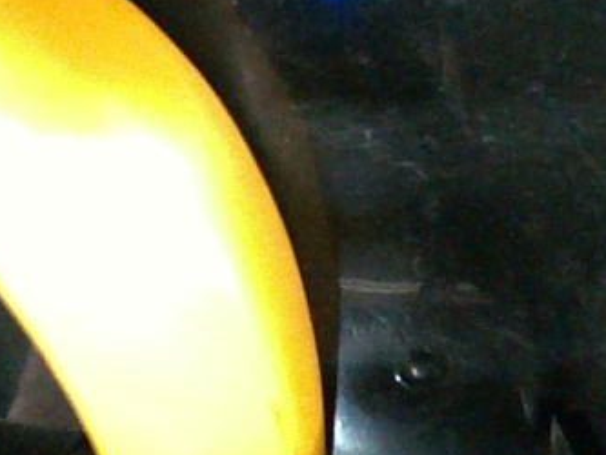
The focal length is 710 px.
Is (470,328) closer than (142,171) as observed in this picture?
No

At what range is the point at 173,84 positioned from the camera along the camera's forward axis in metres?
0.10

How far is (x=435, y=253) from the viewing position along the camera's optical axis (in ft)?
0.43

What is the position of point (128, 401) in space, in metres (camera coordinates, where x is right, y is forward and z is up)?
(-0.025, 0.111, -0.025)

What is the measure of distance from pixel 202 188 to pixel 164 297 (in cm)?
1.7

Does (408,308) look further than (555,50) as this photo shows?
Yes

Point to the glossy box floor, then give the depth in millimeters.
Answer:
(570, 173), 122 millimeters

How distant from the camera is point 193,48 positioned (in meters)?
0.12

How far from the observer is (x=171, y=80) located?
0.10 metres

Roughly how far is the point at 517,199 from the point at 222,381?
2.35 inches

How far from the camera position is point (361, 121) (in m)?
0.12

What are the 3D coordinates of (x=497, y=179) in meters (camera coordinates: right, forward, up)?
(0.035, 0.123, 0.009)

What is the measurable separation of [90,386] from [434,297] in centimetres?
6.2

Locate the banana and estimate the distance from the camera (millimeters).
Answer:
(79, 248), 99 millimeters

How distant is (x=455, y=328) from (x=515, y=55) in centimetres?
5.5

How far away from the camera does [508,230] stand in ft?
0.42

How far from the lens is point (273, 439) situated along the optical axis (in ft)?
0.36

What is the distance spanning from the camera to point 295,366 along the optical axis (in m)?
0.11
